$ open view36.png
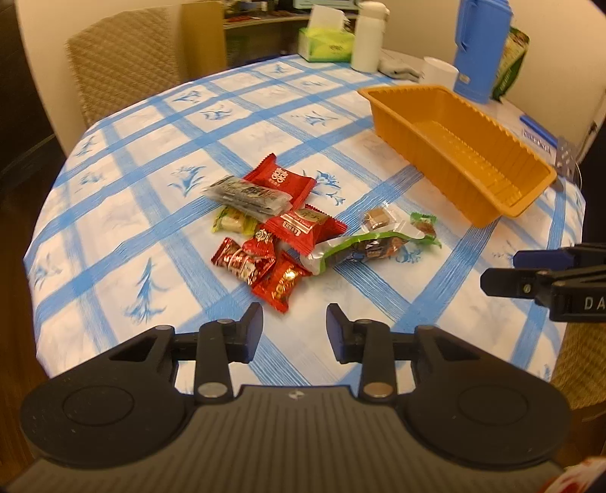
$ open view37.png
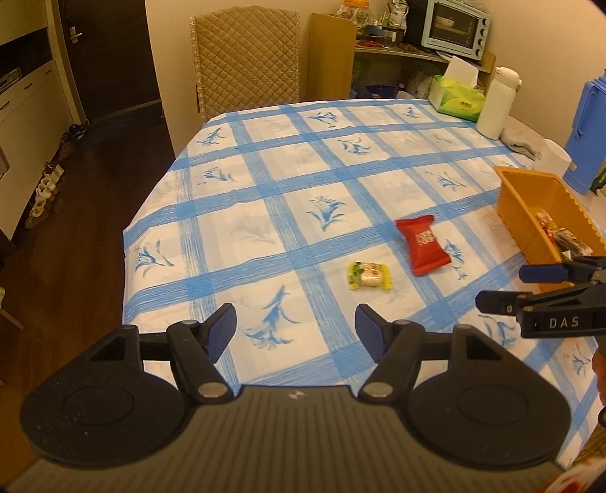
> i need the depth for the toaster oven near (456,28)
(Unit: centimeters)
93.5 cm
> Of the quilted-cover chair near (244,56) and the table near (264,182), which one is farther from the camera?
The quilted-cover chair
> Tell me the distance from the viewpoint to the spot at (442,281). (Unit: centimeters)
28.6 cm
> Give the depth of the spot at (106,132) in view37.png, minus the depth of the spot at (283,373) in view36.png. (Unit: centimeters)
183.4 cm
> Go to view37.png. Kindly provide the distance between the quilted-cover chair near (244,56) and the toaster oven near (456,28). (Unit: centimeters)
106.2 cm
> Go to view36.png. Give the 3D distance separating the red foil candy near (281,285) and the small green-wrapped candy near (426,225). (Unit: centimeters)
16.4 cm
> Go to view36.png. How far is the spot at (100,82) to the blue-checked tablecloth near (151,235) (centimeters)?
97.0 cm
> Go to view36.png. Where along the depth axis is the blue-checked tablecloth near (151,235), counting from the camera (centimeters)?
27.3 cm
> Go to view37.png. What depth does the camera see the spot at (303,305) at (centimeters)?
26.9 cm
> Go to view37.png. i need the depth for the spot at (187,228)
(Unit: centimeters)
32.9 cm
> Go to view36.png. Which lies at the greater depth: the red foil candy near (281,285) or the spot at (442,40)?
The spot at (442,40)
